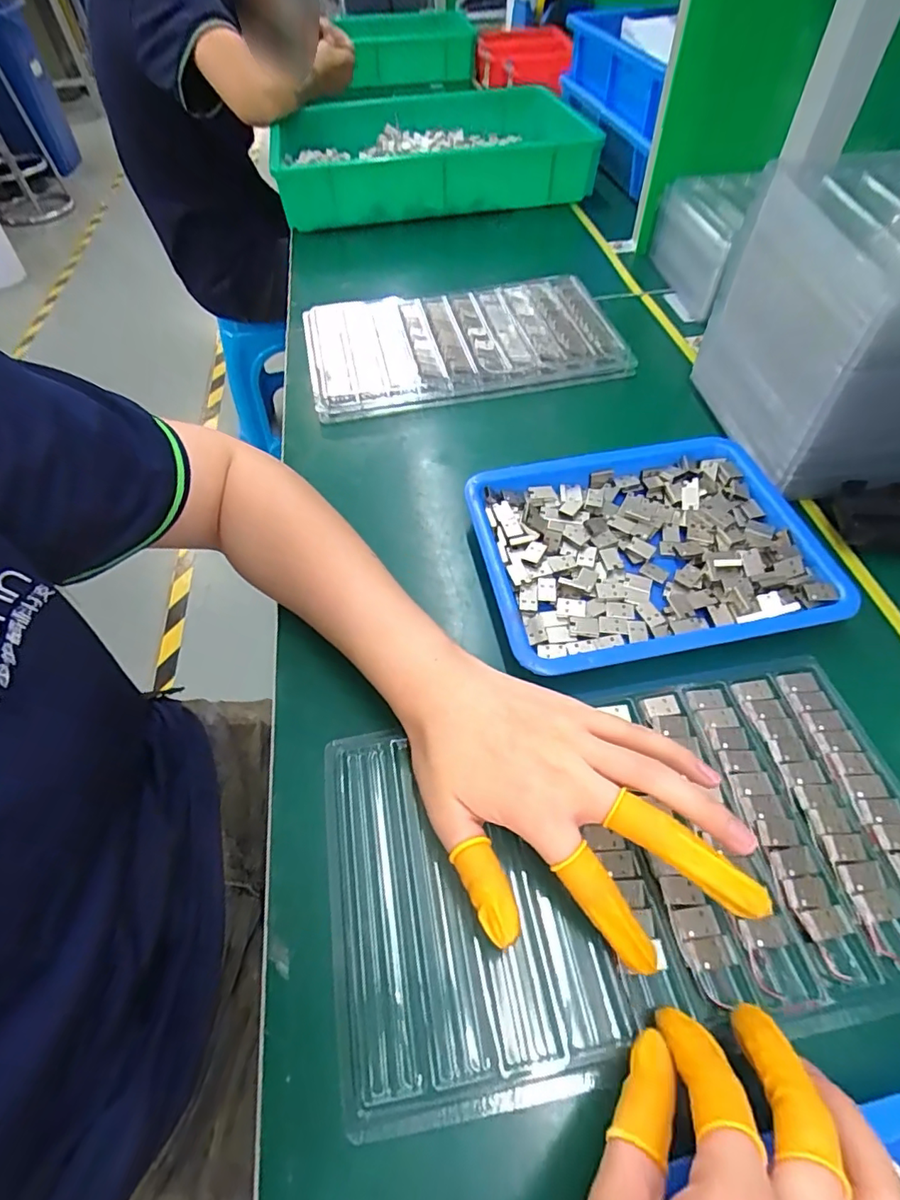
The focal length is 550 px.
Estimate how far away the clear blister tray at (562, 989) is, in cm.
27.2
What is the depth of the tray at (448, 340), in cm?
55.2
